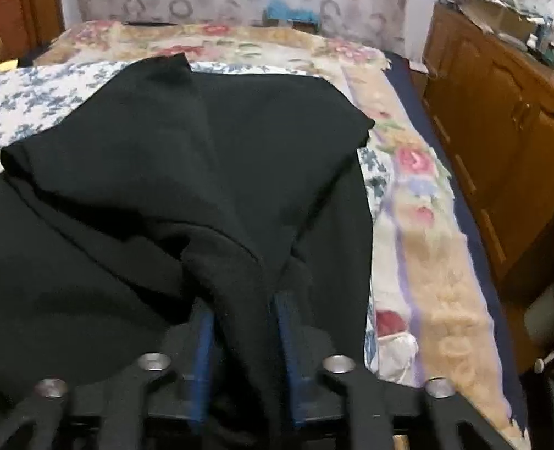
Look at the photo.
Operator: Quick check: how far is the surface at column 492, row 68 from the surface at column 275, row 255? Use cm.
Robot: 152.2 cm.
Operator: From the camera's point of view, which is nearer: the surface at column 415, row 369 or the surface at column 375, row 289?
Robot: The surface at column 415, row 369.
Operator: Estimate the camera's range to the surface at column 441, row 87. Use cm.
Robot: 167.3 cm.
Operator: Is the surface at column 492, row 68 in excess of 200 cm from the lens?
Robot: Nope.
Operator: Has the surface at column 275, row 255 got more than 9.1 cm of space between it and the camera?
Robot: Yep.
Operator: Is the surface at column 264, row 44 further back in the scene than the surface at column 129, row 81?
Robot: Yep.
